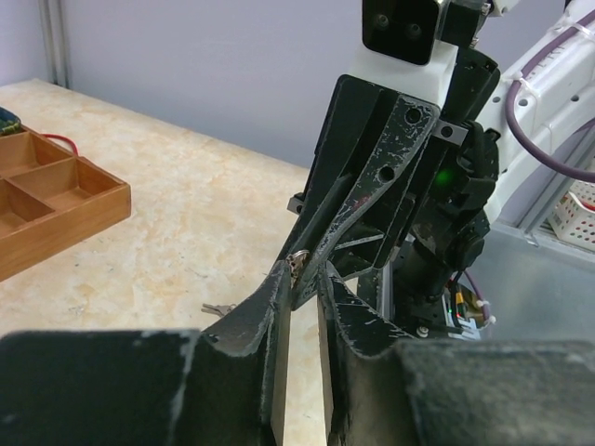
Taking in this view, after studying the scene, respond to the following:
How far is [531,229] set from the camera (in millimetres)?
725

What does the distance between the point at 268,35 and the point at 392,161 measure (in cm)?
56.1

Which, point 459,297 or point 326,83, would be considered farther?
point 326,83

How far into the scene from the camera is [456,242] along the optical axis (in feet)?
1.282

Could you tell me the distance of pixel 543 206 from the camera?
0.697 metres

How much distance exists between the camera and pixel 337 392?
6.3 cm

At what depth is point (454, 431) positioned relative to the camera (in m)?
0.029

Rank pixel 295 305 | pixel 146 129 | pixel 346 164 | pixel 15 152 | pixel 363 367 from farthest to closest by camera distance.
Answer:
pixel 146 129
pixel 15 152
pixel 346 164
pixel 295 305
pixel 363 367

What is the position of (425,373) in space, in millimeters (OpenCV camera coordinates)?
(11, 13, 32)

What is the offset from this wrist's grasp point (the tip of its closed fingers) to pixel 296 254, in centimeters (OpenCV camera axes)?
(-0.4, -0.5, 1.8)

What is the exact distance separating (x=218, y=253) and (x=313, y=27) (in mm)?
425

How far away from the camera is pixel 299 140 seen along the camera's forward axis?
725 mm

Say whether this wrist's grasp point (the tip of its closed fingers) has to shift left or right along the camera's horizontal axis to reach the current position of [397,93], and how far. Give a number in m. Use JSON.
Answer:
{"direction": "right", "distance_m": 0.047}

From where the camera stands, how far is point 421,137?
0.178m

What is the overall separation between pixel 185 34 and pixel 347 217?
0.652 m

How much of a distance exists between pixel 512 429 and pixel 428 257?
43.2 centimetres

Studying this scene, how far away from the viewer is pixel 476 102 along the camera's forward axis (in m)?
0.254

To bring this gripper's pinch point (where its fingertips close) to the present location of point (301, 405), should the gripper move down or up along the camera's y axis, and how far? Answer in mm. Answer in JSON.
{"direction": "down", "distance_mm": 144}

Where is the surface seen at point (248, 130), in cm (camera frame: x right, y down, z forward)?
(-10.9, -18.9, 73.7)

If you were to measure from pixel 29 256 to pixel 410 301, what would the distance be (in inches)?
16.76

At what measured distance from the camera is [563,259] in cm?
68.3

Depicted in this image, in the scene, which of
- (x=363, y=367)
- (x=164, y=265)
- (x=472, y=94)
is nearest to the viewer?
(x=363, y=367)

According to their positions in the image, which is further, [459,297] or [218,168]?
[218,168]

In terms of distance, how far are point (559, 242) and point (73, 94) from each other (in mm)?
1017

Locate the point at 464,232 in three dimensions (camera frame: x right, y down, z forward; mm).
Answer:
(173, 10, 386)

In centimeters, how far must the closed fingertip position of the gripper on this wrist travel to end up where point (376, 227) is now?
7.6

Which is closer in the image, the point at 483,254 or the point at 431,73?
the point at 431,73
